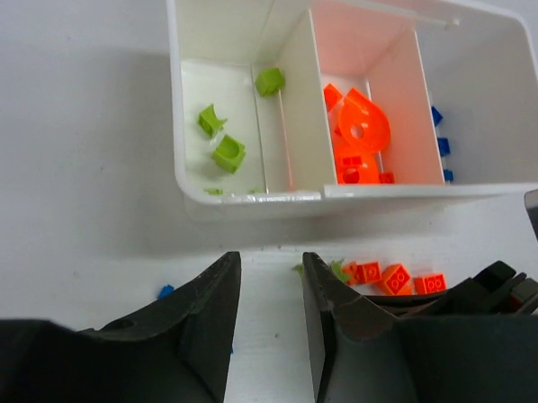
Which way along the image's horizontal axis does the green lego at [228, 155] need to go to meet the small orange lego at [430, 283]? Reply with left or right. Return JSON. Answer: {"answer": "right"}
I need the image direction: is the small orange lego at [430, 283] up or down from the blue lego at [446, 146] in this shot? Return JSON. Answer: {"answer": "down"}
Moving forward 4 cm, would the gripper's fingertips go farther than the small orange lego at [430, 283]? Return JSON. Answer: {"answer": false}
Will the fingertips go beyond the green lego at [228, 155] if the gripper is pushed forward 20 cm? Return JSON. Answer: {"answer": true}
